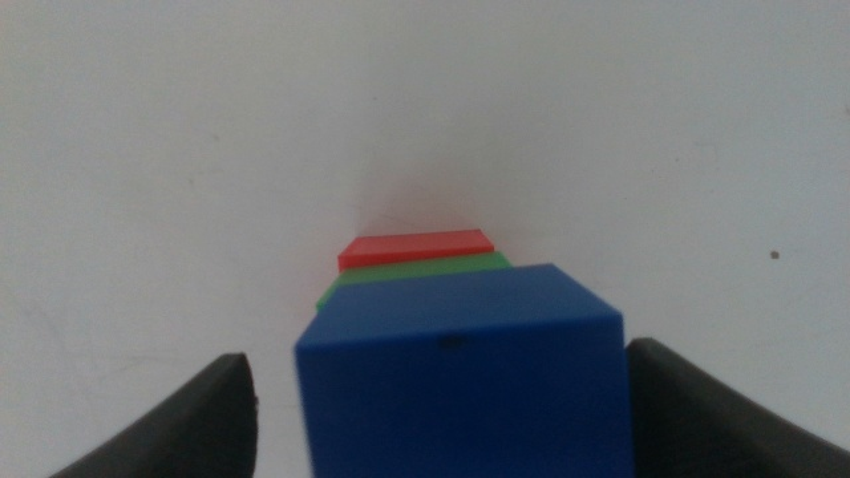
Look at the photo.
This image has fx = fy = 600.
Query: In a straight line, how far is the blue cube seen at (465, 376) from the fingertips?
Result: 0.5 inches
